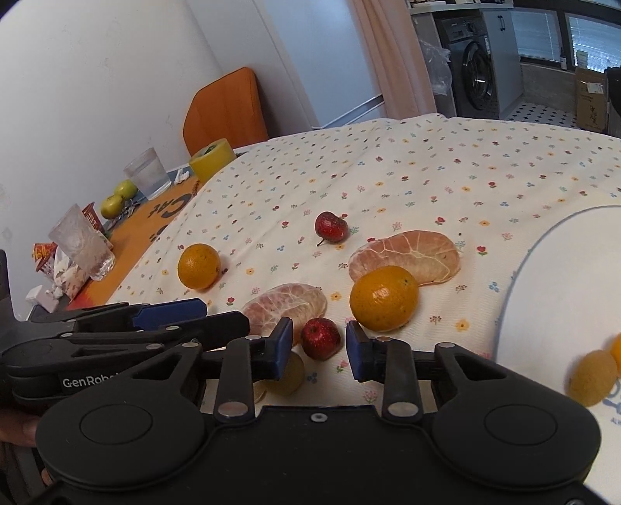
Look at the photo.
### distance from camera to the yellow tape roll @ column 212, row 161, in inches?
around 17.2 in

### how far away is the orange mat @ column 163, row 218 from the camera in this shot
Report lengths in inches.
around 17.7 in

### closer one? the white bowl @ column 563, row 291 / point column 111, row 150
the white bowl @ column 563, row 291

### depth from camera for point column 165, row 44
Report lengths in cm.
around 85.8 cm

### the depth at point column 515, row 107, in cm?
around 168.0 cm

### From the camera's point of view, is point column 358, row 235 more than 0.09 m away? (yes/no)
yes

